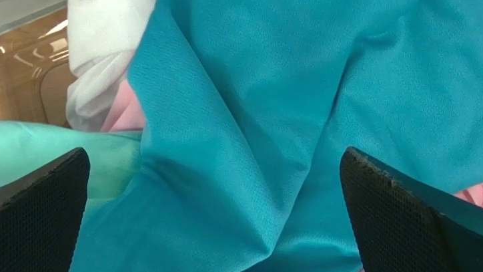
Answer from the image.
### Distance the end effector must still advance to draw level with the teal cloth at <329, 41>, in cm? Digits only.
10.8

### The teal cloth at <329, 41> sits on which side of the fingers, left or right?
right

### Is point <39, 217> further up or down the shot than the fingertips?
down

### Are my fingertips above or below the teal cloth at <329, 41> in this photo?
below

